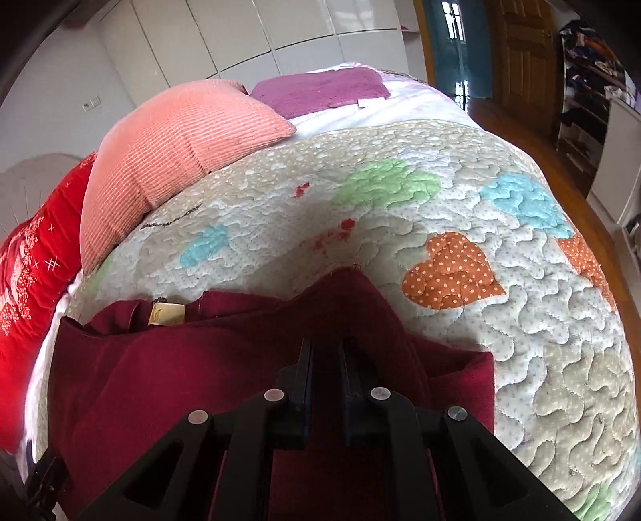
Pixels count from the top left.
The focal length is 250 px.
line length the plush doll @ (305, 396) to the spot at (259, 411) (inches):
not visible
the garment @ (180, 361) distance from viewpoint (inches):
4.9
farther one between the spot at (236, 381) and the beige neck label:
beige neck label
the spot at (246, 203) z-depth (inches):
9.5
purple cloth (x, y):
(321, 90)
